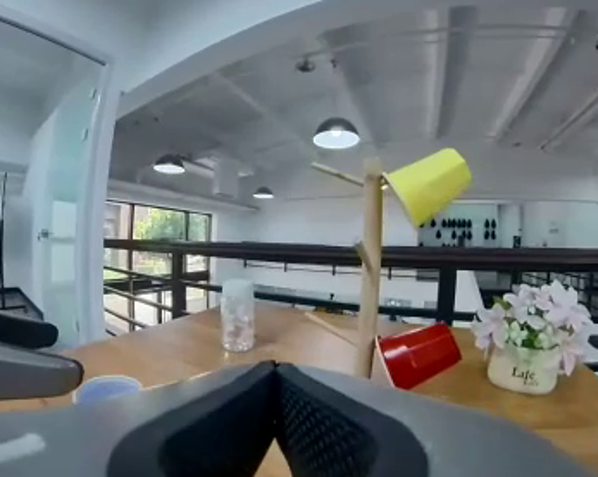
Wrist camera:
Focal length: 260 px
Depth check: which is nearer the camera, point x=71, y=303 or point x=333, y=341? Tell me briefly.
Point x=333, y=341, it seems.
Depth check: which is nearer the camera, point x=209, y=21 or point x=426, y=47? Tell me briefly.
Point x=209, y=21, it seems.
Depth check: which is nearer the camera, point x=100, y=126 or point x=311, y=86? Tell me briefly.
Point x=100, y=126, it seems.
